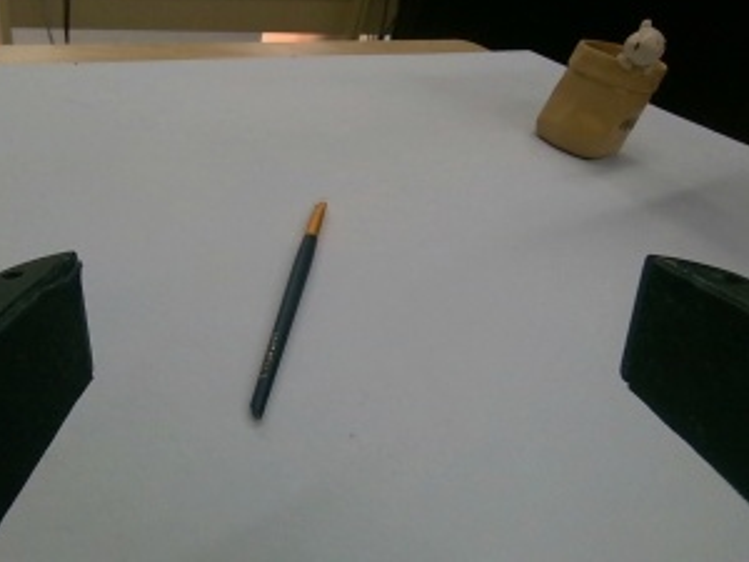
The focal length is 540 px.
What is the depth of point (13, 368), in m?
0.07
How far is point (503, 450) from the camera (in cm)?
18.7
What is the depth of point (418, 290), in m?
0.25
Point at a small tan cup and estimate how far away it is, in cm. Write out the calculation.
Location: (602, 93)
Edge pixels: (562, 79), (636, 119)
Size in the image = sqrt((636 - 562)^2 + (119 - 79)^2) = 84 px
Physical size: about 6.6 cm
Depth = focal length * physical size / size in the image = 540 * 6.6 / 84 = 42.4 cm
